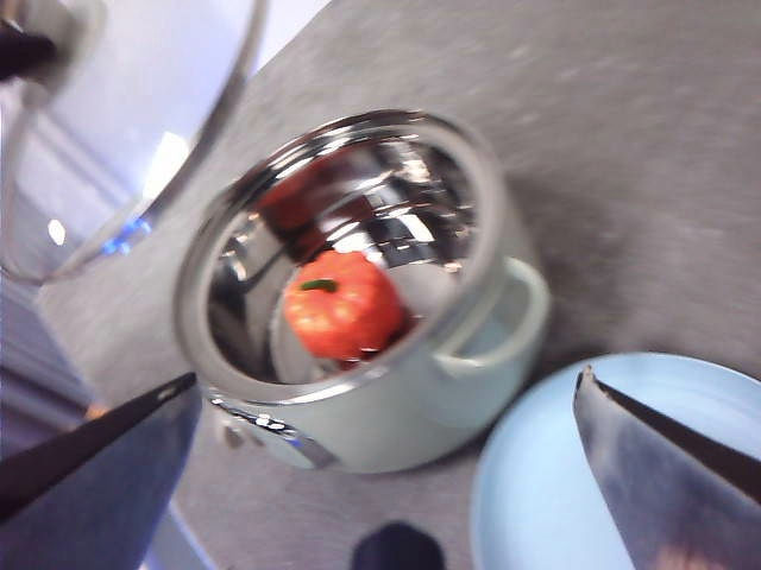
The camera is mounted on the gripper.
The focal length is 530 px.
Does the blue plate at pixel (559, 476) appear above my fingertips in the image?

no

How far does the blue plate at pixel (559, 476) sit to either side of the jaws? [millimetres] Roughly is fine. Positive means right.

104

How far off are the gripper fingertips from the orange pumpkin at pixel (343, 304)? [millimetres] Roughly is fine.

218

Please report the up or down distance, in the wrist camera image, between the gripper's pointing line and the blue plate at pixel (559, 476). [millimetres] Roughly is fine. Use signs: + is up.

-158

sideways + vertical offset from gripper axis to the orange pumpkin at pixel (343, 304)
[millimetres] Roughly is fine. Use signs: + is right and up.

-30, -67

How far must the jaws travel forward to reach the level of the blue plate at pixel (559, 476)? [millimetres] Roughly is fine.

149

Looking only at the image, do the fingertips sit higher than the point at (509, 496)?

yes

